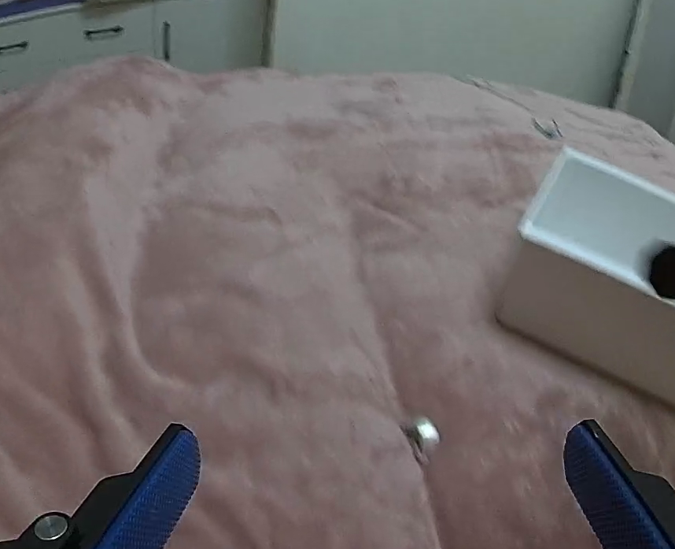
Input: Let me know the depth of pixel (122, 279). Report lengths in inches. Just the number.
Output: 13
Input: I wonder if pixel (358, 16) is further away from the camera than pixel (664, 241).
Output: yes
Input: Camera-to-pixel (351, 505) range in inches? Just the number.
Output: 9
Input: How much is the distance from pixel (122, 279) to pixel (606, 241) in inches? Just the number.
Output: 17
